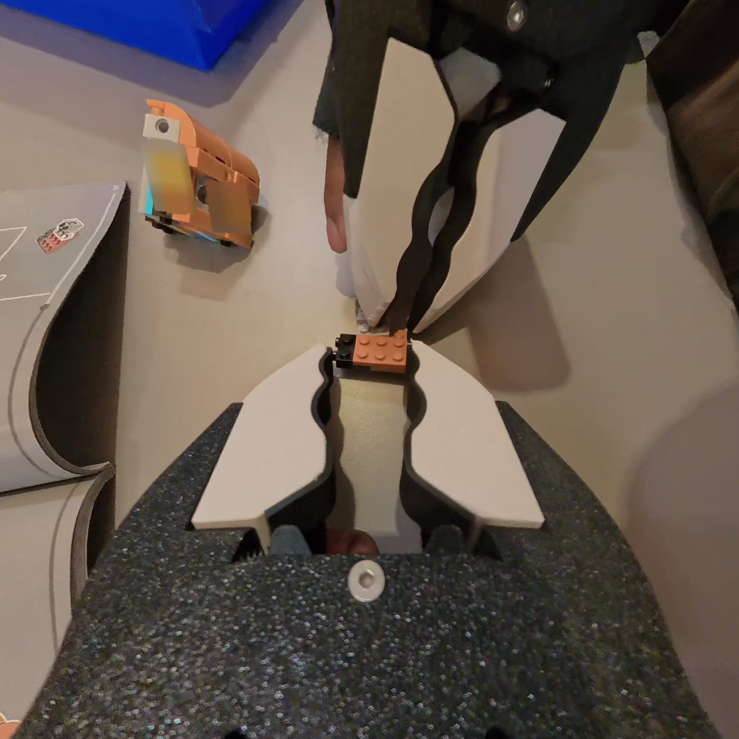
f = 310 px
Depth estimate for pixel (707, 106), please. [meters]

0.182 m

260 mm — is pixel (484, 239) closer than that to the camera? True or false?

True

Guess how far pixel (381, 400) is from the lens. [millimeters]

152 mm

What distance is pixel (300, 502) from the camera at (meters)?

0.068 m

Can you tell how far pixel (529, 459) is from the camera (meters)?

0.075 m

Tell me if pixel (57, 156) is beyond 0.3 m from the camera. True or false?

False

